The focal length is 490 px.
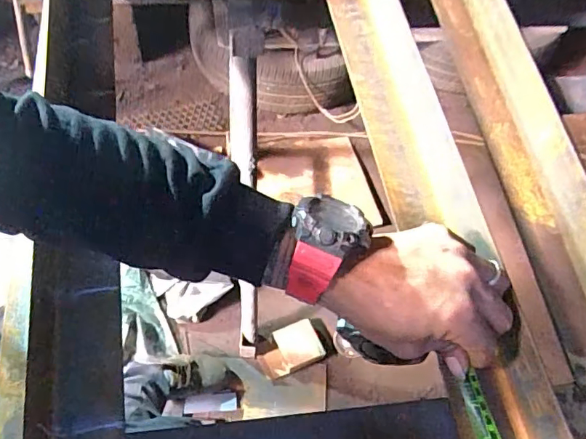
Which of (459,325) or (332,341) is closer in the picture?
(459,325)

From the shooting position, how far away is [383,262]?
0.318m

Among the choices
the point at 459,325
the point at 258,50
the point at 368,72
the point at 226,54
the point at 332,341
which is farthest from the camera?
the point at 226,54

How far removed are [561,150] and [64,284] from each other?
42.1 cm

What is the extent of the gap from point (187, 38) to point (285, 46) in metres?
0.493

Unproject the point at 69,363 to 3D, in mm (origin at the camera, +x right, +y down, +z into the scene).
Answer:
(-157, 101, 331)

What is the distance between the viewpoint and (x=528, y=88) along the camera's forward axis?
1.560ft

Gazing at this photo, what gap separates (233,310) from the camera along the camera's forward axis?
1449mm

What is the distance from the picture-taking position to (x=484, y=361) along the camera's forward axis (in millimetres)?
333

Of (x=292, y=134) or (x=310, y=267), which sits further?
(x=292, y=134)

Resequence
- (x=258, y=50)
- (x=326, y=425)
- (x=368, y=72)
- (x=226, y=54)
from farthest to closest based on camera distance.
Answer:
(x=226, y=54)
(x=258, y=50)
(x=368, y=72)
(x=326, y=425)

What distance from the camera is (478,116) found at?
514 millimetres

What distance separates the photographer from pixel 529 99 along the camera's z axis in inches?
18.73

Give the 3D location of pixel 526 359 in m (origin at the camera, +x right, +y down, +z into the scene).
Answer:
(0.160, 0.097, 0.335)

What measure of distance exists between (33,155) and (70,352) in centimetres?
13.9

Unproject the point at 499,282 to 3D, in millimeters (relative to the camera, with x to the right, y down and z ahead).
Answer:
(141, 44, 338)

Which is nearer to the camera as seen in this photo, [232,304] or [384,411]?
[384,411]

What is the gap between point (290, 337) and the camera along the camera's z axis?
4.536ft

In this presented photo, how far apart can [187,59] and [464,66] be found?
153.9 cm

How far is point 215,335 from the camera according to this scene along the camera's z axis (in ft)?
4.622

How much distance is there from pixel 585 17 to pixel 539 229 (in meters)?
0.641

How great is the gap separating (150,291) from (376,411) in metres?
1.176

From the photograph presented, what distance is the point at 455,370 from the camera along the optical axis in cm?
34.9
